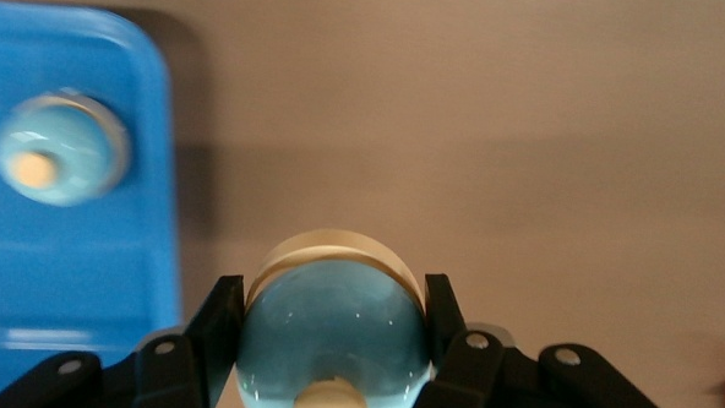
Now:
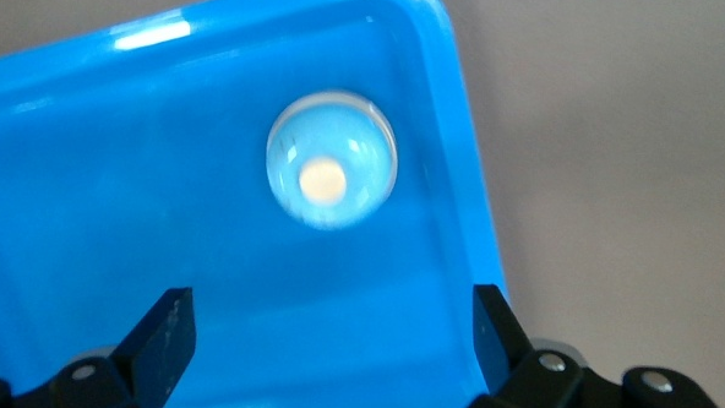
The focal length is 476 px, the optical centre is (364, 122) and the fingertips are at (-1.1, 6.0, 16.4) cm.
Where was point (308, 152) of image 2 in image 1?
[26, 146]
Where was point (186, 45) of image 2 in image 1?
out of view
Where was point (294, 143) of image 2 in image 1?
[17, 137]
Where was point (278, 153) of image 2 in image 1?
[2, 141]
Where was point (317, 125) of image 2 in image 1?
[41, 125]
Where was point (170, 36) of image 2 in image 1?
out of view
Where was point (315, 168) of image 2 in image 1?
[29, 159]
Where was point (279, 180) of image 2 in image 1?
[0, 161]
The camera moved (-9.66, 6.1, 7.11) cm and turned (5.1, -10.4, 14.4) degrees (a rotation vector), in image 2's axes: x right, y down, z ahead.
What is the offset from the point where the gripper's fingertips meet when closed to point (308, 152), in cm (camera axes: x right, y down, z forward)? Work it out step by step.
Match in image 1: (26, 146)
Lens distortion: small
Corrected for the turn = (26, 146) rotated by (-5.1, 10.4, -14.4) degrees = (157, 250)
Disparity in x = 157 - 308 = -151 px
Pixels from centre = 157 - 364 = -207 px
Depth = (focal length * move right - pixels from centre * move ahead) / disparity = (476 * (-9.66) - (-207) * 7.11) / (-151) = (-4598.16 - (-1471.77)) / (-151) = -3126.39 / (-151) = 20.7 cm
Right of the camera = (x - centre x) * depth / focal length = (308 - 364) * 20.7 / 476 = -2.4 cm
Down from the camera = (y - centre y) * depth / focal length = (152 - 122) * 20.7 / 476 = 1.3 cm
From the fingertips = (right, down, depth) - fingertips = (-2.4, 1.3, 20.7) - (-1.1, 6.0, 16.4) = (-1.3, -4.7, 4.3) cm
If I closed now, would that point be between the fingertips? no
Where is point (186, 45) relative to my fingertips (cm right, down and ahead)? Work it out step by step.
Match in image 1: out of view, so can't triangulate
Depth by eye: about 21.1 cm
Right of the camera = (x - centre x) * depth / focal length = (186 - 364) * 21.1 / 476 = -7.9 cm
Down from the camera = (y - centre y) * depth / focal length = (45 - 122) * 21.1 / 476 = -3.4 cm
From the fingertips = (right, down, depth) - fingertips = (-7.9, -3.4, 21.1) - (-1.1, 6.0, 16.4) = (-6.8, -9.4, 4.7) cm
If I closed now, would that point be between the fingertips? no
